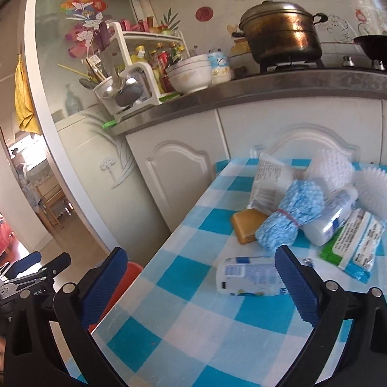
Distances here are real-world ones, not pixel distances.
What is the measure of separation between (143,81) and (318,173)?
0.53 meters

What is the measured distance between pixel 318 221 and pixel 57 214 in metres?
2.94

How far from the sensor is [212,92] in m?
0.38

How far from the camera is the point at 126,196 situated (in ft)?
2.57

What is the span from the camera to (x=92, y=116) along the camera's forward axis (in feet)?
2.02

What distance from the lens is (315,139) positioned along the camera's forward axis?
0.33 metres

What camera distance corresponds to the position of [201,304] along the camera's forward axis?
0.18m

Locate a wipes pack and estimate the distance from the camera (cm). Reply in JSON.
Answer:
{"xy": [355, 244], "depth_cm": 14.2}

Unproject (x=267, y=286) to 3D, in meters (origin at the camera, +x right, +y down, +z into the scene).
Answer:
(0.066, 0.084, 0.140)

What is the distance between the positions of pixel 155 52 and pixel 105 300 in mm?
755

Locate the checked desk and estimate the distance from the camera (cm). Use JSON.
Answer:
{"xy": [201, 333], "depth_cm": 14.6}

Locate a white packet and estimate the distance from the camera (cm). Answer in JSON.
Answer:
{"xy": [270, 181], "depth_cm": 26.2}

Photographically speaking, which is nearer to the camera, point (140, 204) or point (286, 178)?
point (286, 178)

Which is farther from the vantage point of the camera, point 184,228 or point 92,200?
point 92,200

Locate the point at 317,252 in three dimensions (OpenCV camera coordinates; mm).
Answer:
(150, 71, 178)

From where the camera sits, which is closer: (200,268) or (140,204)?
(200,268)

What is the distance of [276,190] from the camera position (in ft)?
0.80

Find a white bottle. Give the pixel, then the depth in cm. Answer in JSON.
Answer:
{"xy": [246, 280], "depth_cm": 14.9}

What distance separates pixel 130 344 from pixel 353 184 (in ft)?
1.18

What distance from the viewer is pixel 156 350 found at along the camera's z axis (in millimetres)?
137

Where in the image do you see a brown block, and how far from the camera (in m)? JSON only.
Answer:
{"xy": [246, 227], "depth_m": 0.246}

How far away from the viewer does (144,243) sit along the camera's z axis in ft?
2.86
